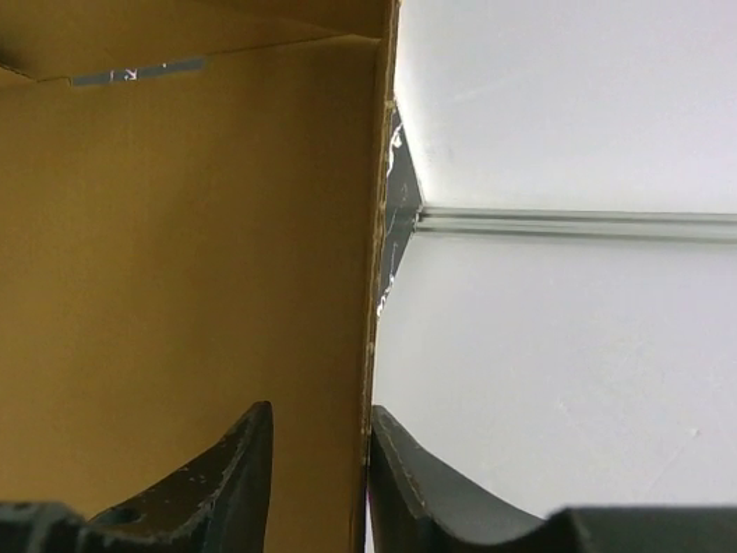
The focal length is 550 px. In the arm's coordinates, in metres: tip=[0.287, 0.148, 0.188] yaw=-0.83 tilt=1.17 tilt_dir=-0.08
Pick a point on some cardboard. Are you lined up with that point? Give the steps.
Cardboard: pixel (116, 264)
Going straight down, the gripper lands at: (35, 361)
Offset right in the picture ≈ 0.012 m
Offset up in the picture ≈ 0.037 m
Picture right, in the arm's axes = (cos(yaw), sin(yaw)) = (cos(-0.83), sin(-0.83)) = (0.675, -0.738)
Picture up, in the arm's axes = (-sin(yaw), cos(yaw)) = (0.738, 0.675)
Move = offset right × picture right + offset up × picture up = 0.012 × (0.675, -0.738) + 0.037 × (0.738, 0.675) = (0.035, 0.016) m
Target = tip + move = (0.287, 0.148) + (0.035, 0.016) = (0.322, 0.164) m
Distance to move = √(0.035² + 0.016²) = 0.038 m
Lined up (within 0.02 m)? 0.038 ≥ 0.02, so no
